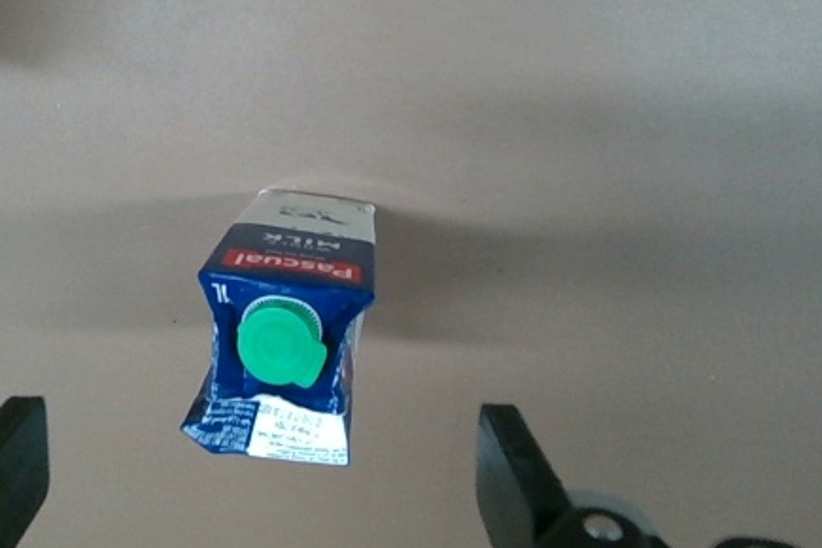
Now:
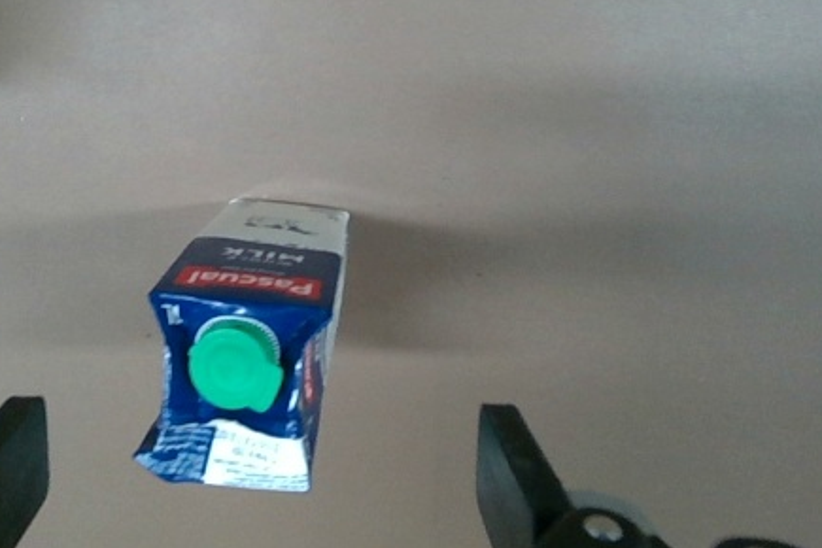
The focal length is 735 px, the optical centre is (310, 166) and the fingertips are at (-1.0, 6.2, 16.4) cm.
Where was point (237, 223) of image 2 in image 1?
[271, 212]
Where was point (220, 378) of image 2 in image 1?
[266, 355]
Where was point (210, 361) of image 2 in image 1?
[257, 338]
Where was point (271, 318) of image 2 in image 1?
[314, 299]
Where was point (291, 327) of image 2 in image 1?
[334, 309]
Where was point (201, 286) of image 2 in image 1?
[247, 267]
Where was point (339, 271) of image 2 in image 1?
[374, 258]
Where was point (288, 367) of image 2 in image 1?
[332, 345]
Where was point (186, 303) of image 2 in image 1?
[233, 282]
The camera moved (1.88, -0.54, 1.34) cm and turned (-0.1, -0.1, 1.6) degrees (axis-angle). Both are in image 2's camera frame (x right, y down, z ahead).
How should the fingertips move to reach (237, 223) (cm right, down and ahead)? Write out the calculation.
Match in image 1: (271, 212)
Lens distortion: small
Corrected for the turn = (271, 212) rotated by (0.1, 0.1, -1.6) degrees = (274, 212)
Disparity in x = 274 - 237 = 37 px
Pixels from centre = 274 - 310 = -36 px
Depth = (focal length * move right - pixels from centre * move ahead) / disparity = (735 * 1.88 - (-36) * 1.34) / 37 = (1381.8 - (-48.24)) / 37 = 1430.04 / 37 = 38.6 cm
Right of the camera = (x - centre x) * depth / focal length = (237 - 310) * 38.6 / 735 = -3.8 cm
Down from the camera = (y - centre y) * depth / focal length = (223 - 166) * 38.6 / 735 = 3.0 cm
From the fingertips = (right, down, depth) - fingertips = (-3.8, 3.0, 38.6) - (-1.0, 6.2, 16.4) = (-2.8, -3.2, 22.2) cm
Between the fingers? no
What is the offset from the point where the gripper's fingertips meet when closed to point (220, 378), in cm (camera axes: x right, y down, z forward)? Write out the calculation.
Match in image 1: (266, 355)
Lens distortion: small
Corrected for the turn = (266, 355) rotated by (0.1, 0.1, -1.6) degrees = (273, 355)
Disparity in x = 273 - 220 = 53 px
Pixels from centre = 273 - 310 = -37 px
Depth = (focal length * move right - pixels from centre * move ahead) / disparity = (735 * 1.88 - (-37) * 1.34) / 53 = (1381.8 - (-49.58)) / 53 = 1431.38 / 53 = 27.0 cm
Right of the camera = (x - centre x) * depth / focal length = (220 - 310) * 27.0 / 735 = -3.3 cm
Down from the camera = (y - centre y) * depth / focal length = (378 - 166) * 27.0 / 735 = 7.8 cm
From the fingertips = (right, down, depth) - fingertips = (-3.3, 7.8, 27.0) - (-1.0, 6.2, 16.4) = (-2.3, 1.6, 10.6) cm
Between the fingers? no
